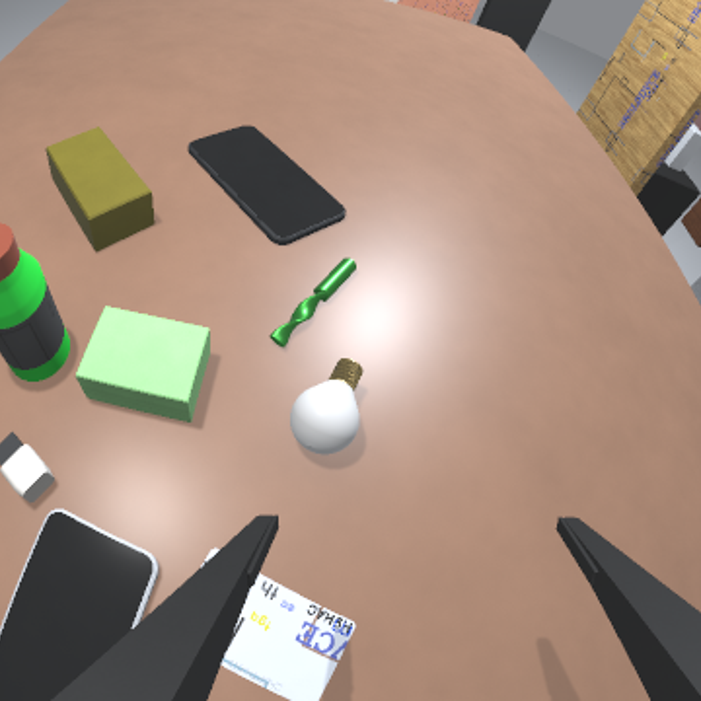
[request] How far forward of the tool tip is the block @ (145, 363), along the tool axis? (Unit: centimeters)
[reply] 11.1
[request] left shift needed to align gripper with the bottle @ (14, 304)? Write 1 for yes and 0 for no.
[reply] 1
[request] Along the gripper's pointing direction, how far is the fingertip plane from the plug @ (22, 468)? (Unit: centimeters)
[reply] 5.8
